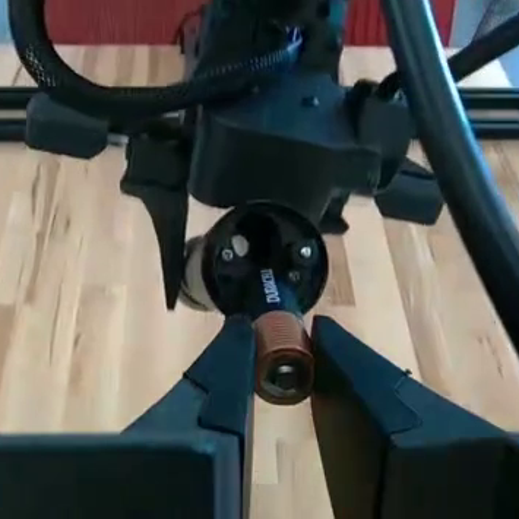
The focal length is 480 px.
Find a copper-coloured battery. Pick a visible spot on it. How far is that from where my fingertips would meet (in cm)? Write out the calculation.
Where the fingertips would meet: at (284, 342), depth ≈ 11.0 cm
Copper-coloured battery: at (282, 355), depth ≈ 9.6 cm
Ahead = object depth - fingertip depth = 9.6 - 11.0 = -1.4 cm
Right of the fingertips ≈ -0.2 cm
Down from the fingertips ≈ 0.0 cm
Straight-line distance = sqrt(ahead^2 + right^2 + down^2) = sqrt((-1.4)^2 + (-0.2)^2 + 0.0^2) = 1.4 cm
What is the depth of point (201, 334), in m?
0.430
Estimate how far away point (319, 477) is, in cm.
37.4
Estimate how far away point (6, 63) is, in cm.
60.7
